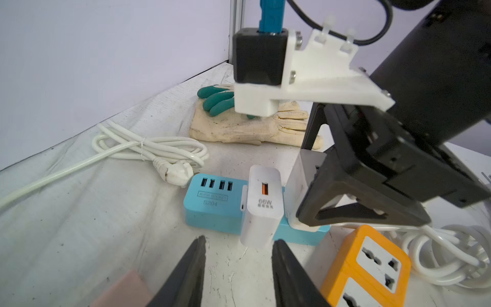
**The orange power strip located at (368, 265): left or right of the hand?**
Right.

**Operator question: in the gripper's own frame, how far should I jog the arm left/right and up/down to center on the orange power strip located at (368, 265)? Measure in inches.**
Right 4.7in, then down 3.0in.

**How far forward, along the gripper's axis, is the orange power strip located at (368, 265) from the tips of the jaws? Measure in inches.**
~1.5in.

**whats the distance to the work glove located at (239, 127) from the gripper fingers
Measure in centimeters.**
~23.9cm.

